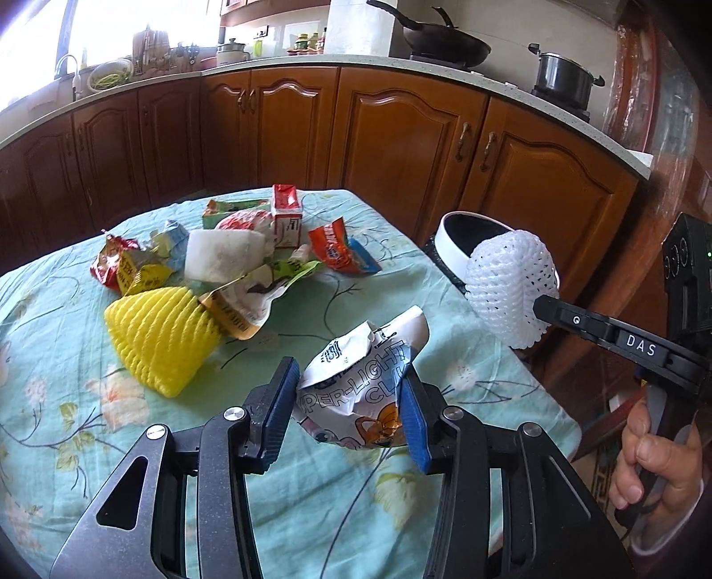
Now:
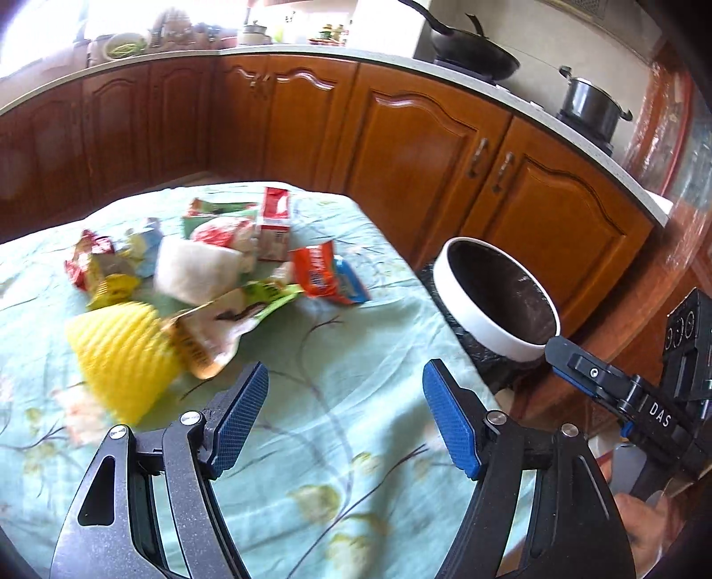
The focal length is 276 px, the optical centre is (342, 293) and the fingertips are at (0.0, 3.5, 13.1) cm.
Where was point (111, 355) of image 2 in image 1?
[155, 327]
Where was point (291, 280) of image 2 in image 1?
[309, 258]
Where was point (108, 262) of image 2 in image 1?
[139, 258]
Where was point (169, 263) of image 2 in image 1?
[198, 251]
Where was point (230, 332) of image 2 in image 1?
[262, 300]
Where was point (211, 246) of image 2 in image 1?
[238, 230]
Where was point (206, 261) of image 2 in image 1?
[236, 242]
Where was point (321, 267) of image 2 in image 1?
[335, 243]
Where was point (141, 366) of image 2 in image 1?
[184, 335]
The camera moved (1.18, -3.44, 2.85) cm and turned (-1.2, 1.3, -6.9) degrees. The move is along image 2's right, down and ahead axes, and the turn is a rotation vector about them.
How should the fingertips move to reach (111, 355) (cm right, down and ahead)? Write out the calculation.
In image 1: (155, 327)
Lens distortion: too large to triangulate
Depth ≈ 12.1 cm
Right of the camera ≈ -14.2 cm
Down from the camera ≈ 3.9 cm
Offset = (right, down, depth) − fingertips = (-14.2, 3.9, 12.1) − (0.0, 3.5, 13.1) = (-14.2, 0.4, -1.0) cm
Between the fingers? no
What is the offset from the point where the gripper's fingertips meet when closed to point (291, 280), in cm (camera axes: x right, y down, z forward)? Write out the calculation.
In image 1: (309, 258)
Lens distortion: small
Corrected for the turn = (309, 258) rotated by (1.2, -1.3, 6.9) degrees = (307, 248)
Shift in y = 248 − 280 = -32 px
Pixels from centre = 248 − 293 = -45 px
Depth = (focal length × move down − pixels from centre × move ahead) / shift = (276 × (-3.44) − (-45) × 2.85) / (-32) = (-949.44 − (-128.25)) / (-32) = -821.19 / (-32) = 25.7 cm
Right of the camera = (x − centre x) × depth / focal length = (291 − 342) × 25.7 / 276 = -4.7 cm
Down from the camera = (y − centre y) × depth / focal length = (280 − 293) × 25.7 / 276 = -1.2 cm
Offset = (right, down, depth) − fingertips = (-4.7, -1.2, 25.7) − (0.0, 3.5, 13.1) = (-4.7, -4.7, 12.6) cm
Between the fingers? no
